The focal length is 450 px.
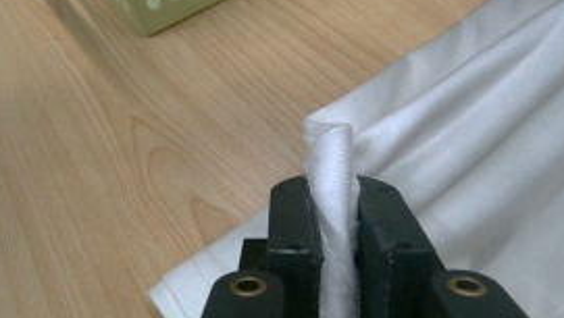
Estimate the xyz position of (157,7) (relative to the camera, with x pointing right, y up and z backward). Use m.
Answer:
(-0.079, 0.096, -0.295)

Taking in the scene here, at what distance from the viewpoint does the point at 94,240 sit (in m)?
0.21

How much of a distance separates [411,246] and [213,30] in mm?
257

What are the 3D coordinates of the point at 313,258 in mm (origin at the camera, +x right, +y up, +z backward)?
(5, -17, -76)

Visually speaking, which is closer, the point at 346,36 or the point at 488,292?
the point at 488,292

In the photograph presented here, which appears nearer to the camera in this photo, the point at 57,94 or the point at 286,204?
the point at 286,204

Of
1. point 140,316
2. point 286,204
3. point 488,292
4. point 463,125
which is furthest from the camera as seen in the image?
point 140,316

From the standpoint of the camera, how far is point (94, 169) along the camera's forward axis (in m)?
0.24

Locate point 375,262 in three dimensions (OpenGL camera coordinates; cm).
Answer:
(1.7, -1.9, -7.9)

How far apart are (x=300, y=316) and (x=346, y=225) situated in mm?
23

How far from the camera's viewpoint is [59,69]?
0.977ft

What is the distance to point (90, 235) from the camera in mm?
212

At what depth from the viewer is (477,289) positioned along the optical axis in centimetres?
6.7

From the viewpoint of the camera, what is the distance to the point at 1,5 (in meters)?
0.36

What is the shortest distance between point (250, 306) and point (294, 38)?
242mm

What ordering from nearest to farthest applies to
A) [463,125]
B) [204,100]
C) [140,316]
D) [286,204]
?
[286,204] → [463,125] → [140,316] → [204,100]

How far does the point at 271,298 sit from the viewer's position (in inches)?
2.61

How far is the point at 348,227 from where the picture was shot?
9.3 cm

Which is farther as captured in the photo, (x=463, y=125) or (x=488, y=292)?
(x=463, y=125)

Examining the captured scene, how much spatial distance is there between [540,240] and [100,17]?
309mm

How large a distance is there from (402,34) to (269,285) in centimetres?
23.8

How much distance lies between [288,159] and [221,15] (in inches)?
5.38

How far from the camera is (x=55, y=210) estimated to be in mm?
225
